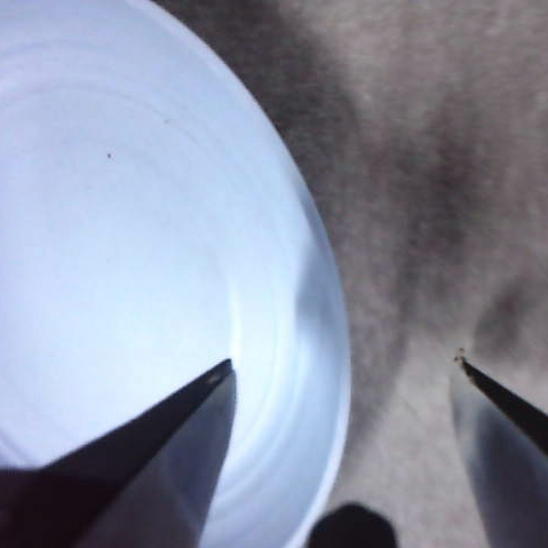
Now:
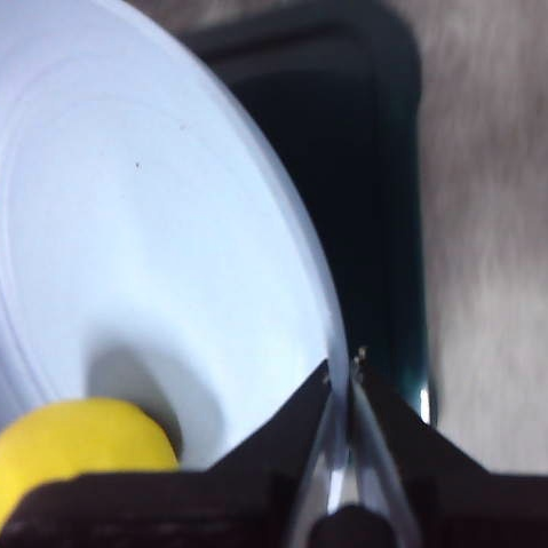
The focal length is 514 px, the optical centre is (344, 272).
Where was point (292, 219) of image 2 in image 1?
moved
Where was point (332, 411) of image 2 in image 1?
on the gripper
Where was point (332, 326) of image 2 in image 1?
moved
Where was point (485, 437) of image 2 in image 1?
out of view
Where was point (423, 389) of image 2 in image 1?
out of view
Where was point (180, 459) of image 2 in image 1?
out of view
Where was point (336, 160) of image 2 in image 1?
out of view
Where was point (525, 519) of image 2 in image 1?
on the gripper
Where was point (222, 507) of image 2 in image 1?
on the gripper
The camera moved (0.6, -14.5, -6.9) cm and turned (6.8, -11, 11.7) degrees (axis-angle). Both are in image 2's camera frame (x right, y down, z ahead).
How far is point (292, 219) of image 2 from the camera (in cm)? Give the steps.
Match in image 1: it moved, so can't triangulate
Depth ≈ 10.9 cm
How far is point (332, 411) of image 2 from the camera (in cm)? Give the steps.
Match in image 1: it moves with the camera, so can't triangulate
Depth ≈ 10.9 cm
